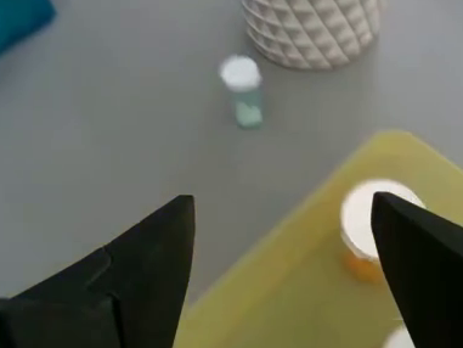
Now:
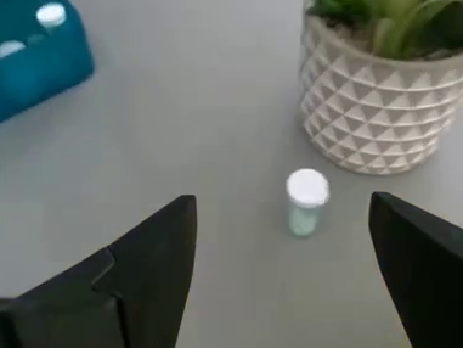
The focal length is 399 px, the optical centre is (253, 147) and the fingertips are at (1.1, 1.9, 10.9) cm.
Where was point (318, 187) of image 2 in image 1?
[247, 69]
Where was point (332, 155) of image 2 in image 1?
[274, 55]
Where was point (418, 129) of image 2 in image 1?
[342, 12]
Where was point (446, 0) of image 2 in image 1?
out of view
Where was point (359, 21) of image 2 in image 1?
out of view
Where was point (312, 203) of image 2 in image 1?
[244, 85]
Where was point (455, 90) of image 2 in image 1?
out of view
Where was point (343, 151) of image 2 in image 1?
[282, 48]
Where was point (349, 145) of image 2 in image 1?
[284, 40]
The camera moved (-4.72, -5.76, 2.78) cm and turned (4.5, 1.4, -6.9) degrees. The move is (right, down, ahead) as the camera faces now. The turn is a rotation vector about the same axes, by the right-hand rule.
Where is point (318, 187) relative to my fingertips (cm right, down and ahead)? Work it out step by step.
In image 1: (247, 69)
Lens distortion: small
With the camera's turn undone = (247, 69) rotated by (-4.5, -1.4, 6.9) degrees = (245, 100)
Disparity in y = 100 - 187 = -87 px
Pixels from centre = 100 - 147 = -47 px
Depth = (focal length * move down - pixels from centre * move ahead) / disparity = (399 * (-5.76) - (-47) * 2.78) / (-87) = (-2298.24 - (-130.66)) / (-87) = -2167.58 / (-87) = 24.9 cm
Right of the camera = (x - centre x) * depth / focal length = (318 - 253) * 24.9 / 399 = 4.1 cm
Down from the camera = (y - centre y) * depth / focal length = (187 - 147) * 24.9 / 399 = 2.5 cm
Offset = (right, down, depth) - fingertips = (4.1, 2.5, 24.9) - (1.1, 1.9, 10.9) = (3.0, 0.6, 14.0) cm
Is that point where the fingertips would close? no
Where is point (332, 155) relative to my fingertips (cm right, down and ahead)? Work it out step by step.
In image 1: (274, 55)
Lens distortion: small
With the camera's turn undone = (274, 55) rotated by (-4.5, -1.4, 6.9) degrees = (273, 90)
Disparity in y = 90 - 155 = -65 px
Pixels from centre = 90 - 147 = -57 px
Depth = (focal length * move down - pixels from centre * move ahead) / disparity = (399 * (-5.76) - (-57) * 2.78) / (-65) = (-2298.24 - (-158.46)) / (-65) = -2139.78 / (-65) = 32.9 cm
Right of the camera = (x - centre x) * depth / focal length = (332 - 253) * 32.9 / 399 = 6.5 cm
Down from the camera = (y - centre y) * depth / focal length = (155 - 147) * 32.9 / 399 = 0.7 cm
Offset = (right, down, depth) - fingertips = (6.5, 0.7, 32.9) - (1.1, 1.9, 10.9) = (5.4, -1.2, 22.0) cm
Is that point where the fingertips would close? no
